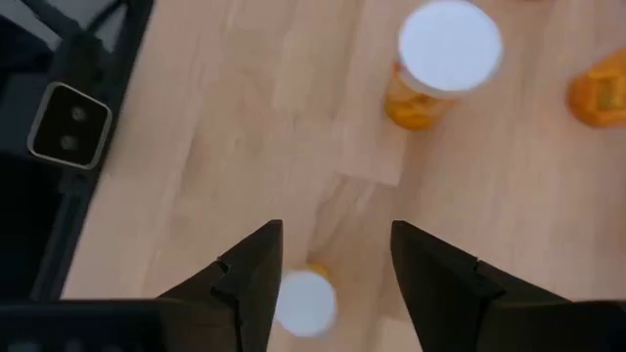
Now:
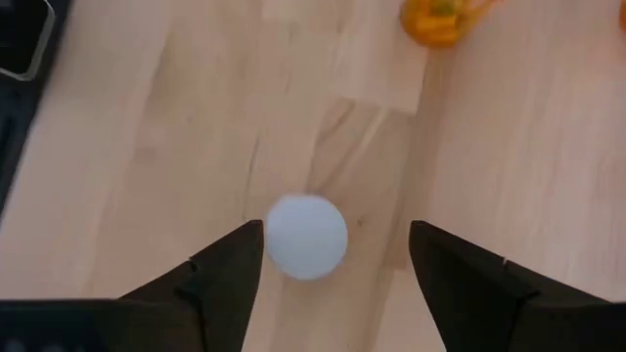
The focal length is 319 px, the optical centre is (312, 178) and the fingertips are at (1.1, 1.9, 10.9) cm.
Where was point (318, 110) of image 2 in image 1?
[317, 185]
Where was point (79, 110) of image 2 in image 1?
[129, 185]
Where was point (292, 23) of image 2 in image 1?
[297, 112]
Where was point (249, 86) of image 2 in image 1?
[262, 166]
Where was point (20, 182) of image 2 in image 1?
[82, 242]
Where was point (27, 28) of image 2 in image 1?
[93, 130]
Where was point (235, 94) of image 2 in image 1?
[250, 172]
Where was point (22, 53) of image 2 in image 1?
[87, 150]
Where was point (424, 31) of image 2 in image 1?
[403, 118]
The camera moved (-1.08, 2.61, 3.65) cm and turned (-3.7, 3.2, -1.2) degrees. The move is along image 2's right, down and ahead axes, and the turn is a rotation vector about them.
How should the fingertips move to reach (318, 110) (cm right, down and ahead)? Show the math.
Match in image 1: (317, 185)
Lens distortion: small
Corrected for the turn = (317, 185) rotated by (3.7, -3.2, 1.2) degrees = (299, 164)
Parallax in y = 164 - 110 = 54 px
Pixels from centre = 164 - 178 = -14 px
Depth = (focal length × move down - pixels from centre × move ahead) / parallax = (319 × 2.61 - (-14) × 3.65) / 54 = (832.59 - (-51.1)) / 54 = 883.69 / 54 = 16.4 cm
Right of the camera = (x - centre x) × depth / focal length = (318 - 312) × 16.4 / 319 = 0.3 cm
Down from the camera = (y - centre y) × depth / focal length = (110 - 178) × 16.4 / 319 = -3.5 cm
Offset = (right, down, depth) - fingertips = (0.3, -3.5, 16.4) - (1.1, 1.9, 10.9) = (-0.8, -5.4, 5.5) cm
Between the fingers? no
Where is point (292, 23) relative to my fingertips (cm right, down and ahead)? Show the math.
Match in image 1: (297, 112)
Lens distortion: small
Corrected for the turn = (297, 112) rotated by (3.7, -3.2, 1.2) degrees = (280, 89)
Parallax in y = 89 - 23 = 66 px
Pixels from centre = 89 - 178 = -89 px
Depth = (focal length × move down - pixels from centre × move ahead) / parallax = (319 × 2.61 - (-89) × 3.65) / 66 = (832.59 - (-324.85)) / 66 = 1157.44 / 66 = 17.5 cm
Right of the camera = (x - centre x) × depth / focal length = (292 - 312) × 17.5 / 319 = -1.1 cm
Down from the camera = (y - centre y) × depth / focal length = (23 - 178) × 17.5 / 319 = -8.5 cm
Offset = (right, down, depth) - fingertips = (-1.1, -8.5, 17.5) - (1.1, 1.9, 10.9) = (-2.2, -10.4, 6.6) cm
Between the fingers? no
